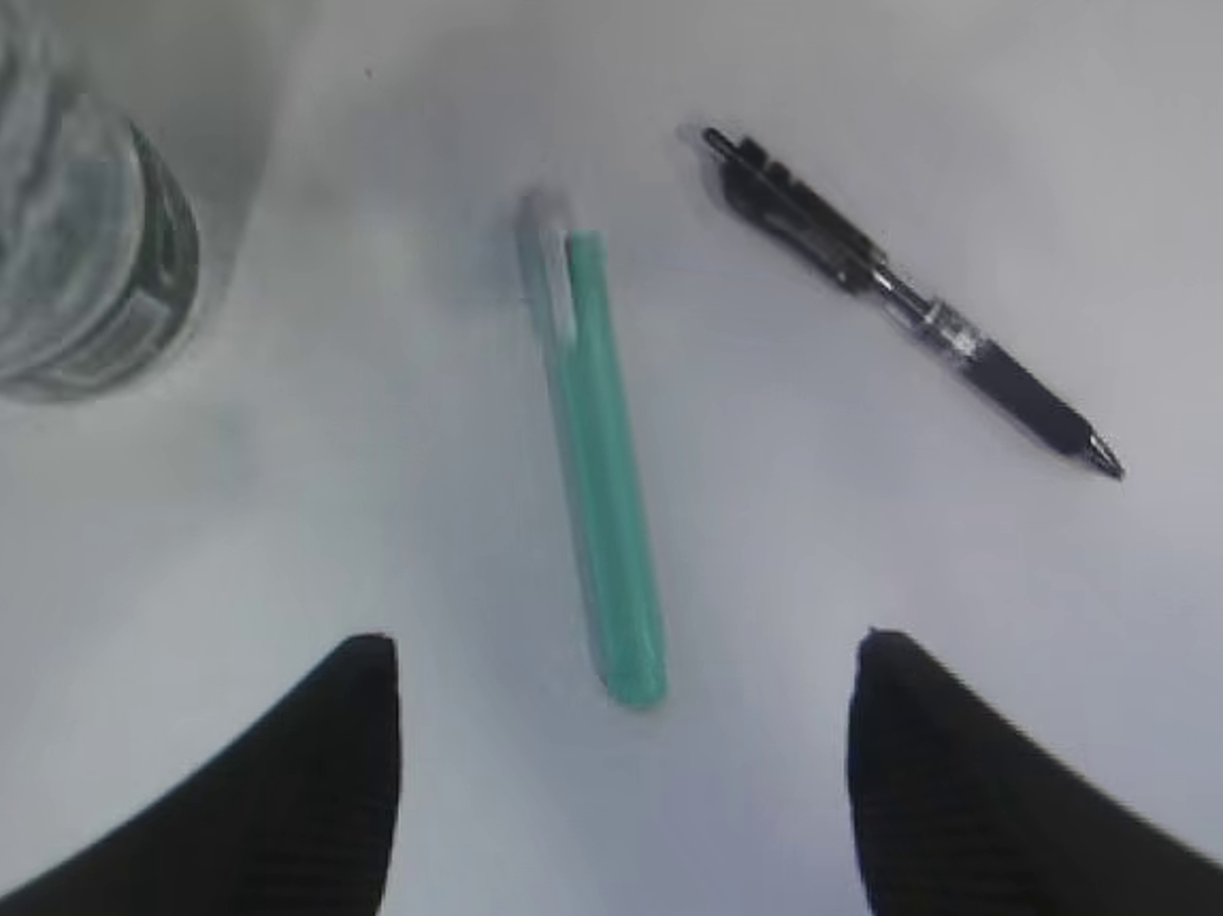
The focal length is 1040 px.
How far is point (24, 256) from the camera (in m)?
0.134
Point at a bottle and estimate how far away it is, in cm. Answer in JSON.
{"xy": [43, 237], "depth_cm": 13.5}
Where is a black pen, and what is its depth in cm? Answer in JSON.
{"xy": [895, 309], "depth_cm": 28.0}
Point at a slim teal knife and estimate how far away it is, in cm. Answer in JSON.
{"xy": [604, 471], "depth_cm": 25.6}
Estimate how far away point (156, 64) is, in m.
0.244
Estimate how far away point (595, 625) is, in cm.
26.2
